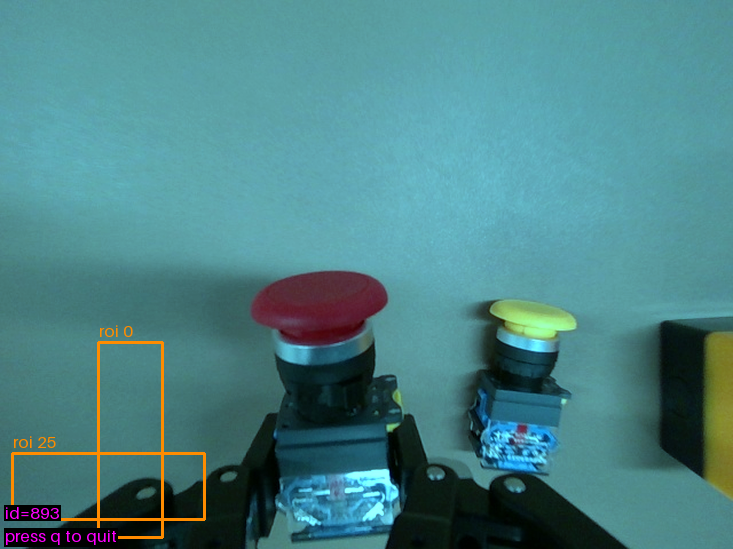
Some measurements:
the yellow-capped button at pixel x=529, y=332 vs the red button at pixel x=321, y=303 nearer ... red button
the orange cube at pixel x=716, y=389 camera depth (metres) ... 0.186
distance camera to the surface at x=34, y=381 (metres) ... 0.223
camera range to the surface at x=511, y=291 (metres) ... 0.220
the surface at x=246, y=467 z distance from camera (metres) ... 0.122
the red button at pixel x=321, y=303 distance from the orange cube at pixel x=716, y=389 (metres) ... 0.178
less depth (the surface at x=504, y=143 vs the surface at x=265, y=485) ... surface at x=265, y=485
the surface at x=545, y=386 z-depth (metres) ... 0.206
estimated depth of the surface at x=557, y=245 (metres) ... 0.218
